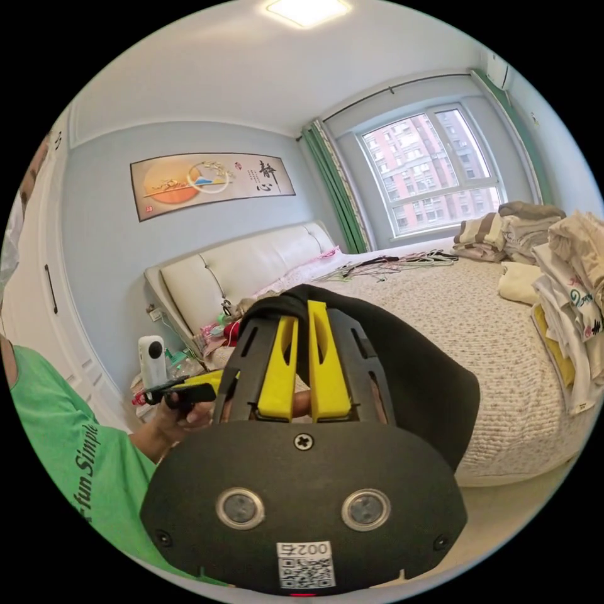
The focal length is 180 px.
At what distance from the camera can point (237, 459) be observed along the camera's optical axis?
38 mm

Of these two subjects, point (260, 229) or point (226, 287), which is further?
point (260, 229)

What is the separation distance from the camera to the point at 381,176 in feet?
8.73

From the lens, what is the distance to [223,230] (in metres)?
1.82

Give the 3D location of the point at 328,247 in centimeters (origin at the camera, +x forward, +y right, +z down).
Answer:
(271.7, 37.4, -94.2)

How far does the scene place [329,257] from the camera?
8.287ft

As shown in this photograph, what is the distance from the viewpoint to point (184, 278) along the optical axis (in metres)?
1.35

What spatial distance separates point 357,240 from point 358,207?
639 millimetres

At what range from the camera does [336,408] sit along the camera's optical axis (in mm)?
61

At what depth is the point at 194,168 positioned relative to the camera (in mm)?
1502

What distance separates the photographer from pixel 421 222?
8.748ft

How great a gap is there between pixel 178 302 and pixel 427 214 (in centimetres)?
393.0

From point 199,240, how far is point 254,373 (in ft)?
6.70

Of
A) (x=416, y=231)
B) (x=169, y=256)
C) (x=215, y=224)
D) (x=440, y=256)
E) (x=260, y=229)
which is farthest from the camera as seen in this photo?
(x=416, y=231)

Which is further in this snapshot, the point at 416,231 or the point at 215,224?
the point at 416,231

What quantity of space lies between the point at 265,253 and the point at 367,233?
2.08 metres

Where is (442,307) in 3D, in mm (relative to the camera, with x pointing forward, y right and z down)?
(651, 618, 3)
